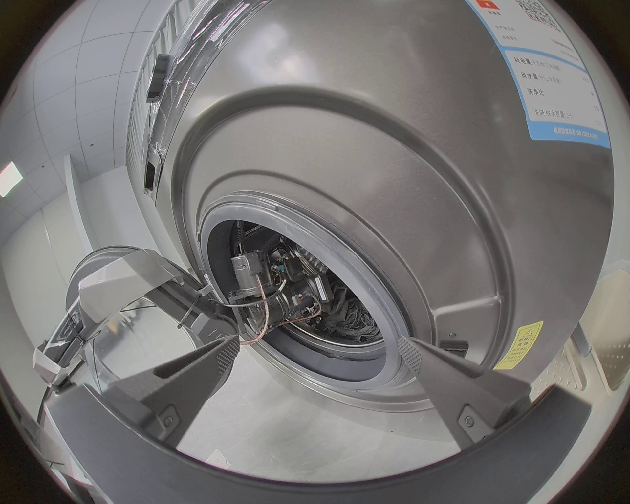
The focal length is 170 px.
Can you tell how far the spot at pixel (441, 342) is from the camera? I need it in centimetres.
~9.9 centimetres

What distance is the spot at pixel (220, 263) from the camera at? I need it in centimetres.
~26.6 centimetres

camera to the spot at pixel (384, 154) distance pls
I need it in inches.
~2.5 inches

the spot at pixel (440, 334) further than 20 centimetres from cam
no

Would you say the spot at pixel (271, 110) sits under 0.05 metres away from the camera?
no

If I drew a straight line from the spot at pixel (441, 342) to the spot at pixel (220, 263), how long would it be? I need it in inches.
~12.1 inches

